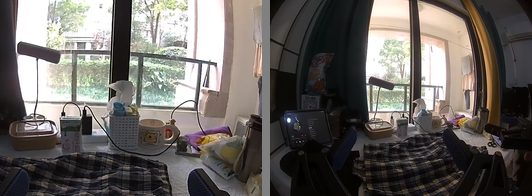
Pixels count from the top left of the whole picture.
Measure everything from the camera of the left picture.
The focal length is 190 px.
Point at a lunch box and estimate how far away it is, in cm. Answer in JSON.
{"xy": [32, 134], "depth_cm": 56.0}
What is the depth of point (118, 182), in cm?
39.6
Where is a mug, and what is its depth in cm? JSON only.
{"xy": [153, 134], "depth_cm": 59.9}
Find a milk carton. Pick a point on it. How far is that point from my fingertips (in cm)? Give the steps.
Where the fingertips would meet: at (109, 166), depth: about 12.9 cm
Milk carton: at (71, 134), depth: about 57.4 cm
Ahead = object depth - fingertip depth = 57.4 - 12.9 = 44.5 cm
Right of the fingertips: about -11.5 cm
Down from the fingertips: about 2.5 cm
Straight-line distance = sqrt(ahead^2 + right^2 + down^2) = sqrt(44.5^2 + (-11.5)^2 + 2.5^2) = 46.0 cm
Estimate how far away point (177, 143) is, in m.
0.596
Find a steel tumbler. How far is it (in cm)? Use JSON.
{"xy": [255, 148], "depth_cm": 35.4}
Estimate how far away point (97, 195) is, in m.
0.353
